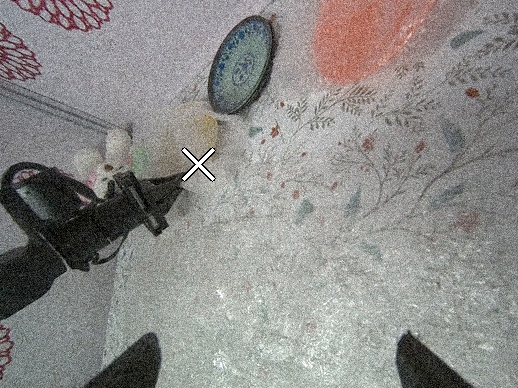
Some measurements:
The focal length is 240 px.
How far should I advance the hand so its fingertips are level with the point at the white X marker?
About 306 mm.
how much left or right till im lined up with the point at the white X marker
Left 128 mm.
